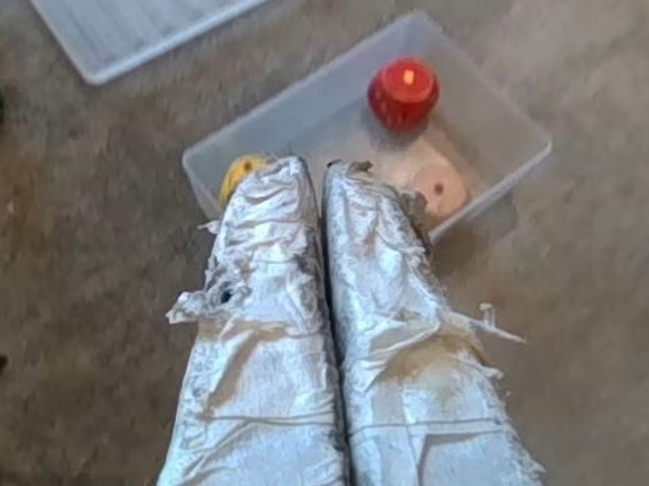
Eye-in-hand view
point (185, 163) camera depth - 754 millimeters
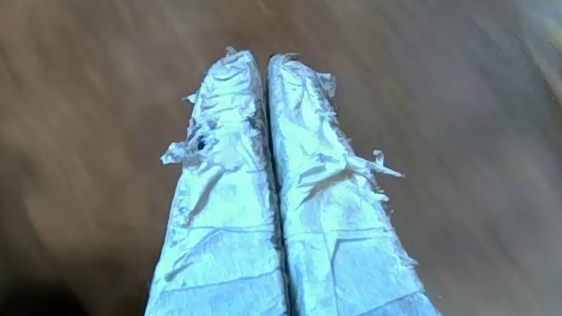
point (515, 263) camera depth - 468 millimeters
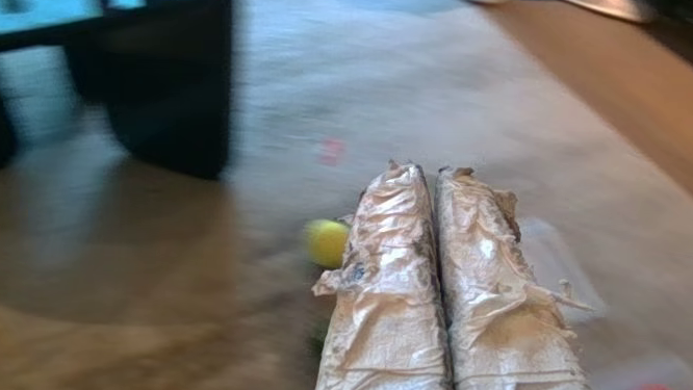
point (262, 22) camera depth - 1558 millimeters
